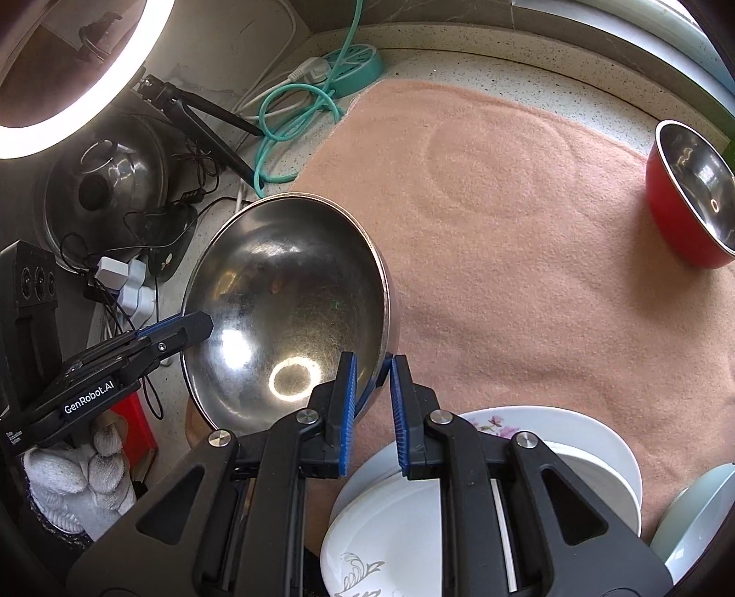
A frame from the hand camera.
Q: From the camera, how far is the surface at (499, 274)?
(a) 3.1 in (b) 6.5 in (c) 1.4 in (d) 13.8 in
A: b
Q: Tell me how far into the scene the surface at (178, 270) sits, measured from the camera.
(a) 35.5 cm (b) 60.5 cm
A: a
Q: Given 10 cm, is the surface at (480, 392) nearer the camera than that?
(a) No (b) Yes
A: a
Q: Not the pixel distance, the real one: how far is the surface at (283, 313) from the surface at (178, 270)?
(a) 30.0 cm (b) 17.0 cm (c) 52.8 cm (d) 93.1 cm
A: a
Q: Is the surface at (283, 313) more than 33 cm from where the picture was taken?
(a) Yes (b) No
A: b
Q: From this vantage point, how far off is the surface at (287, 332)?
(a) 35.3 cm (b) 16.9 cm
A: b
